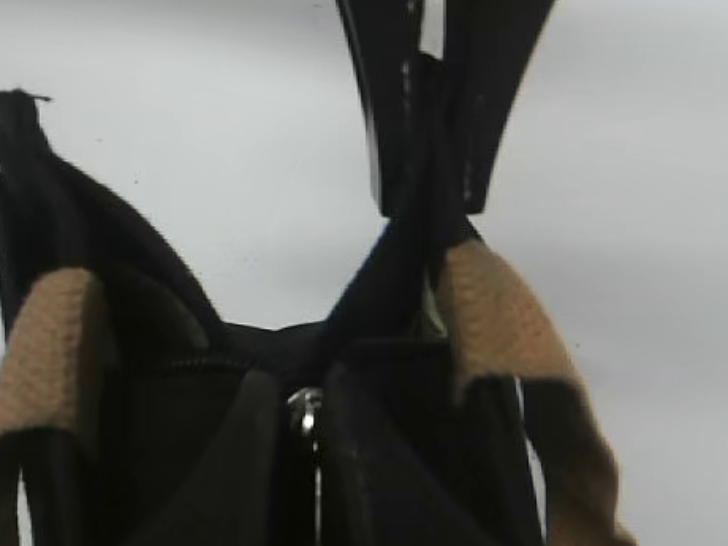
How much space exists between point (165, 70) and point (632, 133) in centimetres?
24.6

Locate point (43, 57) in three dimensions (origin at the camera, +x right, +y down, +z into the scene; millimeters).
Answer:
(-173, -116, 413)

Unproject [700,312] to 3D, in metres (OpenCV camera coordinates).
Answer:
(0.150, 0.018, 0.362)

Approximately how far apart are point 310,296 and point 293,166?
0.239ft

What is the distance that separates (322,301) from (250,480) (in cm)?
27.1

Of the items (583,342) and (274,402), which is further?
(583,342)

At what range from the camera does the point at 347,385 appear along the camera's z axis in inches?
4.46

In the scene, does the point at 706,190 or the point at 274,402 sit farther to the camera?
the point at 706,190

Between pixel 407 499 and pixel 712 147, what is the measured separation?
1.229 ft

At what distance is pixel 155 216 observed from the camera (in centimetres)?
37.3

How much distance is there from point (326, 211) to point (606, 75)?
6.75 inches

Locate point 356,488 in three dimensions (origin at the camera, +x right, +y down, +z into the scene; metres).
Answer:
(-0.001, 0.024, 0.086)

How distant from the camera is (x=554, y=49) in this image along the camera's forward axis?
1.420 feet

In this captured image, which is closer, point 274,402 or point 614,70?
point 274,402

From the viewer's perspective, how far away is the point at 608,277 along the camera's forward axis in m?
0.367

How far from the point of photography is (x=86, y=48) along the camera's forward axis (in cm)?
41.8

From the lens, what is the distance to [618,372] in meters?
0.345

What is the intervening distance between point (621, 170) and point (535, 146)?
0.043 metres

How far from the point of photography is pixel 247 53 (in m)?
0.423

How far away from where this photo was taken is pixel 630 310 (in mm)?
360

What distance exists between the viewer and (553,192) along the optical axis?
38.8 cm
